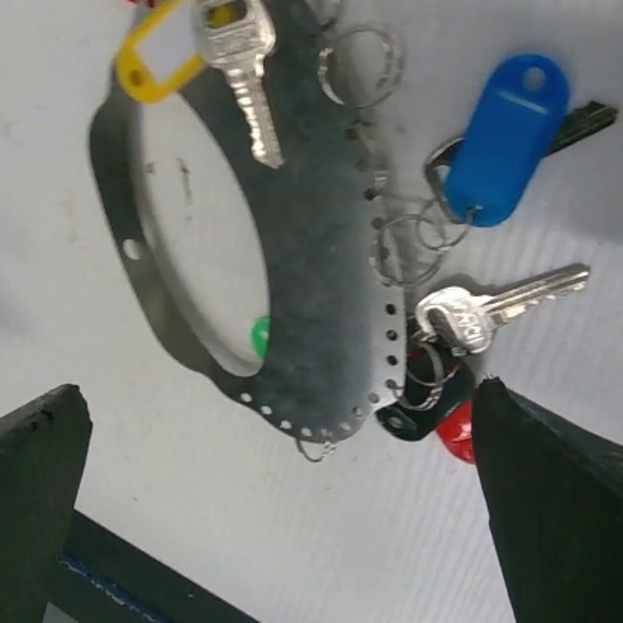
1. Suppose the picture is spun 180°: on which side of the yellow tag at pixel x=161, y=63 does the blue-tagged key at pixel x=519, y=112 land, left or right?
[A] right
[B] left
[B]
2. If this photo were mirrored top-to-bottom, would the blue-tagged key at pixel x=519, y=112 appear on the left or right of the yellow tag at pixel x=161, y=63?
[A] right
[B] left
[A]
